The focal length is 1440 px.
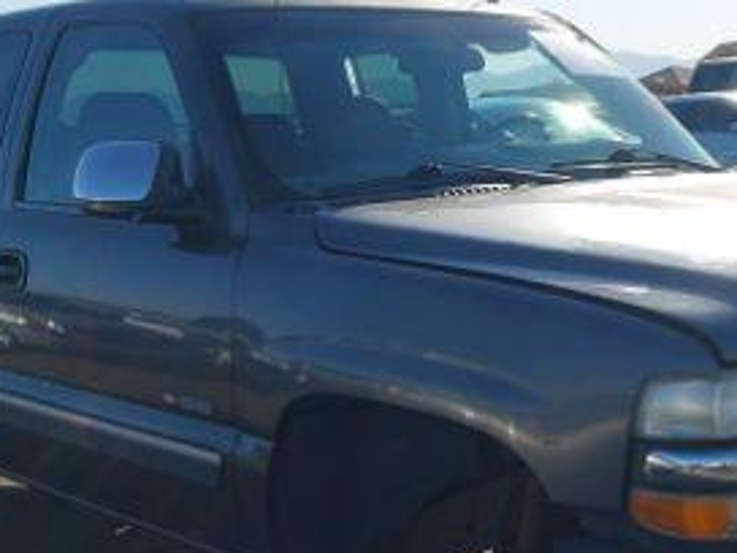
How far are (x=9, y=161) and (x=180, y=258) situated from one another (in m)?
1.10

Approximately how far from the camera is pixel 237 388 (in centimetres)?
350

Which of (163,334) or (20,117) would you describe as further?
(20,117)

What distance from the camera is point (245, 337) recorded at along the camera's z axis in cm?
346

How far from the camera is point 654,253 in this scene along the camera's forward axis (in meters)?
2.92

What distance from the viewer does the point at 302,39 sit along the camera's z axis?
397cm

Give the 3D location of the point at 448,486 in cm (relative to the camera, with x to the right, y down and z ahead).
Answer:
(18, 48, 325)

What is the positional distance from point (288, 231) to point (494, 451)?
28.5 inches

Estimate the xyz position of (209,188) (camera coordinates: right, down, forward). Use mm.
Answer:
(-392, -216, 3627)

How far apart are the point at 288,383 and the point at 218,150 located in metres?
0.67

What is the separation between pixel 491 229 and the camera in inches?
125

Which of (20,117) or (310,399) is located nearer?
(310,399)

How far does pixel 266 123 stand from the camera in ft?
12.2

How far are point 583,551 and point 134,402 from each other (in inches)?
62.2

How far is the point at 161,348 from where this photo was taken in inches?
148

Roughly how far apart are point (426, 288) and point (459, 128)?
108 cm

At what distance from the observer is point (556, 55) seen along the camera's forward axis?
4.57 m

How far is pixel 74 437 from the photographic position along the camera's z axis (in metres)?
4.15

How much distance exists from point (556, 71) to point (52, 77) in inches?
60.7

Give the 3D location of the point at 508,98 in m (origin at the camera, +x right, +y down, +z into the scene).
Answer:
(0.41, -0.52, 4.27)

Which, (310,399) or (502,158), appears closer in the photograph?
(310,399)
